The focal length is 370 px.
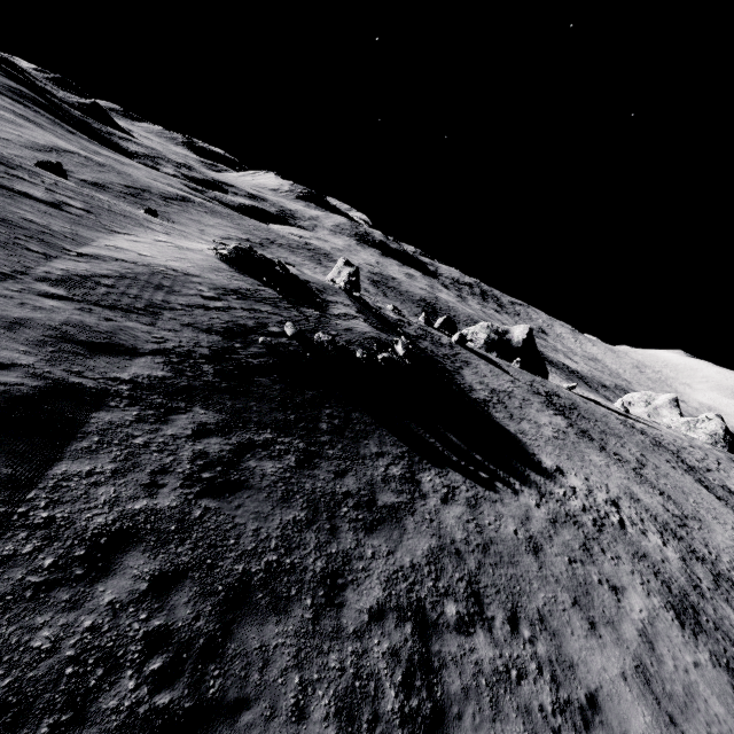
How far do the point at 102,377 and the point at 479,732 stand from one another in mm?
10989

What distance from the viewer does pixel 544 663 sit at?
28.1ft

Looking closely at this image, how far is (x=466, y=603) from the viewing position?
29.7ft

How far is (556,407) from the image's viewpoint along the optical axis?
34.8 meters

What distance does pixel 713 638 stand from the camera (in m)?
12.6

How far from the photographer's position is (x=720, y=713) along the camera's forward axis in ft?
31.6

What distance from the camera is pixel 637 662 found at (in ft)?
32.7

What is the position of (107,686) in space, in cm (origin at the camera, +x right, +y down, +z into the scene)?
(-312, 383, 440)

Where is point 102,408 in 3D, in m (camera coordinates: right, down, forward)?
(-6.00, 0.95, 8.34)

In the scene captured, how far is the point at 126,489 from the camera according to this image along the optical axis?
681 centimetres

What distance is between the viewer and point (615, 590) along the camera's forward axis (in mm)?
12609

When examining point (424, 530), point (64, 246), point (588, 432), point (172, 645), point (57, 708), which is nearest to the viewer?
point (57, 708)

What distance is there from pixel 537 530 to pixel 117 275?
18.6 metres

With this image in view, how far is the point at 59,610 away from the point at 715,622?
1992cm

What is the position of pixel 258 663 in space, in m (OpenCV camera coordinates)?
(-1.64, 4.48, 5.55)

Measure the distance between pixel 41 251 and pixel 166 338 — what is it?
5.60 metres

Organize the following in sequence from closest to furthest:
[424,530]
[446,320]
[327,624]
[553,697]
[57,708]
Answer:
[57,708] → [327,624] → [553,697] → [424,530] → [446,320]

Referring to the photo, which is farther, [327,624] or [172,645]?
[327,624]

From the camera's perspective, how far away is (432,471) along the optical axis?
14.2 m

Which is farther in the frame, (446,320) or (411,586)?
(446,320)

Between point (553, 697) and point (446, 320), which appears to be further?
point (446, 320)

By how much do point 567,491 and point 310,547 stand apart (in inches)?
613

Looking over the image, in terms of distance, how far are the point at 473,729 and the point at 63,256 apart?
59.4 feet
